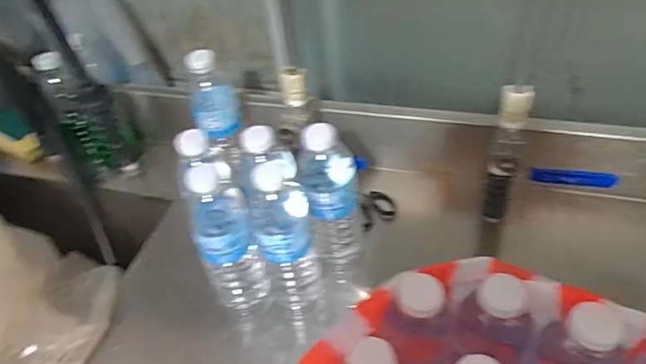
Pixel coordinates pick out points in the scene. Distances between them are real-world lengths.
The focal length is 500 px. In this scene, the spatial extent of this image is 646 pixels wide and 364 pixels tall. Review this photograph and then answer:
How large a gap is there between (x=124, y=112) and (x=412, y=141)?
0.451 metres

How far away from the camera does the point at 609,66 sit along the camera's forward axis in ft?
2.130

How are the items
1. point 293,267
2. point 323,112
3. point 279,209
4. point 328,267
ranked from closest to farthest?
1. point 279,209
2. point 293,267
3. point 328,267
4. point 323,112

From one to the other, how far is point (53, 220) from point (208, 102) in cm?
69.5

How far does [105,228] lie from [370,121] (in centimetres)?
44.0

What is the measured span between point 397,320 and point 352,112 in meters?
0.391

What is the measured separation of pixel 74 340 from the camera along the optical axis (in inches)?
21.70

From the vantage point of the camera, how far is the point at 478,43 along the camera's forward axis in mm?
715

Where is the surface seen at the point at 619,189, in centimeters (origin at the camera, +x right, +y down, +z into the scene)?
(38.1, 1.0, 64.5)

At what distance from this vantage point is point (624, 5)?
24.27 inches

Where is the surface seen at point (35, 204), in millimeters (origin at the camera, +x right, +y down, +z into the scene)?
(-635, 49, 1106)

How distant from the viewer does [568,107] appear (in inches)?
26.86

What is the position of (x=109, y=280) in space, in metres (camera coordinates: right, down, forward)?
(-0.282, 0.130, 0.662)

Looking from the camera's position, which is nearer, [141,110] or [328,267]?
[328,267]

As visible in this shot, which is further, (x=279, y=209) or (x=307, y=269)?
(x=307, y=269)

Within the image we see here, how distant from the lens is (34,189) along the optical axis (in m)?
1.087

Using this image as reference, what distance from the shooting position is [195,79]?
2.125 ft

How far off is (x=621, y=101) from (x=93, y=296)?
2.403ft

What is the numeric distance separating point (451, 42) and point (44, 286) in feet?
2.036

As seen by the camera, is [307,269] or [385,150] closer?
[307,269]

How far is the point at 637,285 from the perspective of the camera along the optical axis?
2.330 feet

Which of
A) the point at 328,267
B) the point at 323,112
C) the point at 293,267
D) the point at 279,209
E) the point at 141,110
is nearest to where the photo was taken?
the point at 279,209

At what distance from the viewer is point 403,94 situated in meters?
0.763
